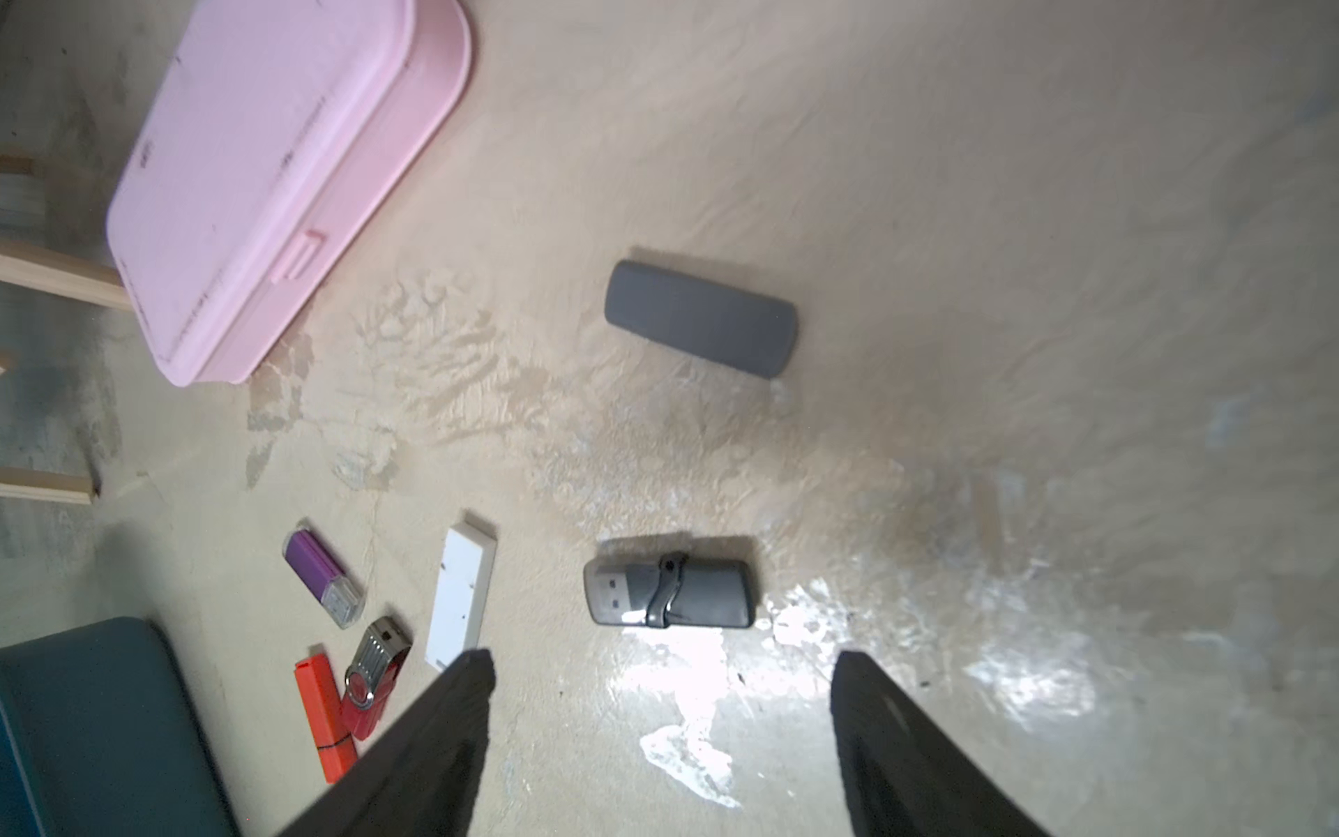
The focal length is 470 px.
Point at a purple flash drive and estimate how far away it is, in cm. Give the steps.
Position in the image: (309, 559)
Endpoints: (290, 535), (356, 619)
Span in the image = sqrt((356 - 290)^2 + (619 - 535)^2) = 107 px
Physical span: about 5.0 cm
Depth = focal length * physical span / span in the image = 470 * 5.0 / 107 = 22.0 cm
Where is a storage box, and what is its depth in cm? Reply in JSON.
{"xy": [304, 100], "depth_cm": 15.2}
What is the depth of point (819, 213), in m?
0.120
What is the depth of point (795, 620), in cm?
13.2
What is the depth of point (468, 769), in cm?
8.6
